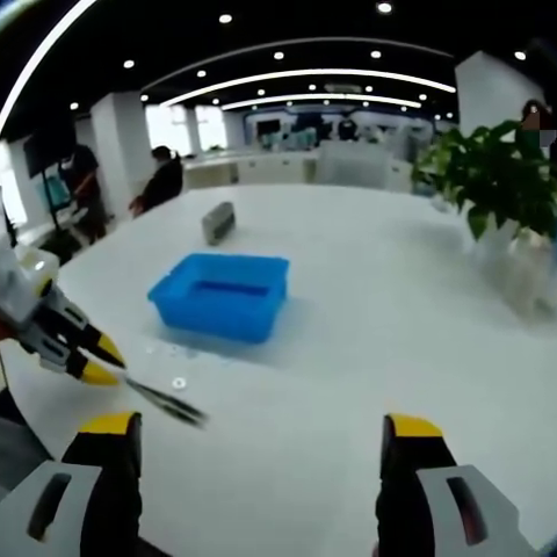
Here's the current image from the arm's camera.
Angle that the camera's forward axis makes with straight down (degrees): 57
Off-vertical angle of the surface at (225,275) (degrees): 11
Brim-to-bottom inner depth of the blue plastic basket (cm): 5.1
